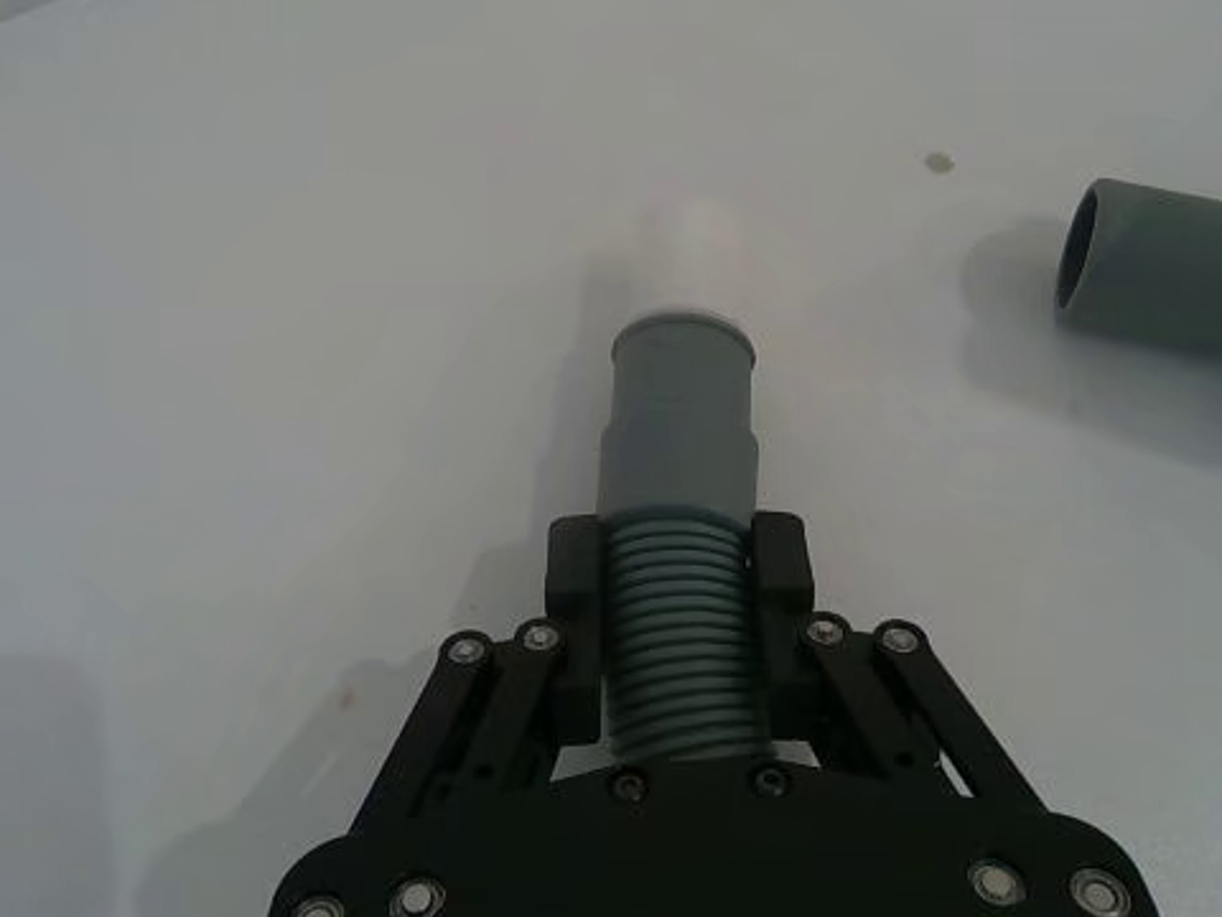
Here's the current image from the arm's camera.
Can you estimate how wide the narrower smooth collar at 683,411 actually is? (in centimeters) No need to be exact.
2 cm
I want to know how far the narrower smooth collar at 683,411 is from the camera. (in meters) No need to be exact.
Approximately 0.15 m.
